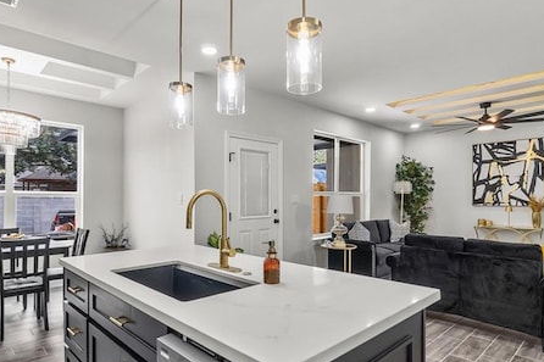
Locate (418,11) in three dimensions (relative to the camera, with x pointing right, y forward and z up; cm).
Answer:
(114, 290, 131)

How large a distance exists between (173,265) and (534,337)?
3.11 metres

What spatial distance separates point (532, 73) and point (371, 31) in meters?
2.49

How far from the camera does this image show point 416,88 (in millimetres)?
4815

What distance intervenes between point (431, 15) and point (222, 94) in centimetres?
199

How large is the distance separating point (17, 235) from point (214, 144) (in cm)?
236

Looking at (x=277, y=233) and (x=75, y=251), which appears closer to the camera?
(x=75, y=251)

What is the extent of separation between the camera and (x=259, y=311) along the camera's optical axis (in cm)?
118

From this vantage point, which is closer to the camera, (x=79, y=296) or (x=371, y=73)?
(x=79, y=296)

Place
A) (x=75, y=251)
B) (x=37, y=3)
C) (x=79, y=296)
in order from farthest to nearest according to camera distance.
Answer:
1. (x=75, y=251)
2. (x=37, y=3)
3. (x=79, y=296)

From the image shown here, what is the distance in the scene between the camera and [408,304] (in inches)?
50.5

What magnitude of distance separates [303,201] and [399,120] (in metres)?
2.73

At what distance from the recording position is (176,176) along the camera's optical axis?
4318 millimetres

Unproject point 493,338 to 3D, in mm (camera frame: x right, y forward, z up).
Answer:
(1979, 3157, -1419)

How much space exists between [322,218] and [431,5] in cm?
376

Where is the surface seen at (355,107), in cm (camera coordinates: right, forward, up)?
(132, 577, 114)

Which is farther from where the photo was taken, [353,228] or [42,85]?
[353,228]

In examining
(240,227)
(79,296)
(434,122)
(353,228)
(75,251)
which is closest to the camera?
(79,296)

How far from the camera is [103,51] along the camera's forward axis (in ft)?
11.6

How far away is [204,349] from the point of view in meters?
1.02

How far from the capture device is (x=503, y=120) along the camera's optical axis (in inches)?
197

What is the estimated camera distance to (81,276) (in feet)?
5.88

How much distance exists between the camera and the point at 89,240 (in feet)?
16.6
